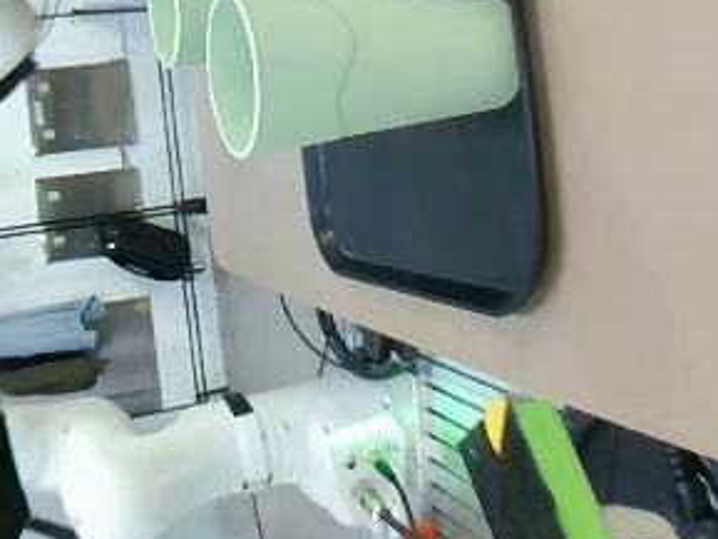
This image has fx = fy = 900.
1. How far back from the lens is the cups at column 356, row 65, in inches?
17.1 inches.
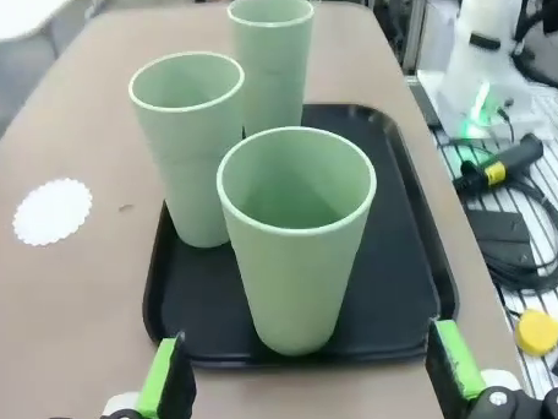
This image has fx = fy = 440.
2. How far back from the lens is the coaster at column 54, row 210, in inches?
17.5 inches.
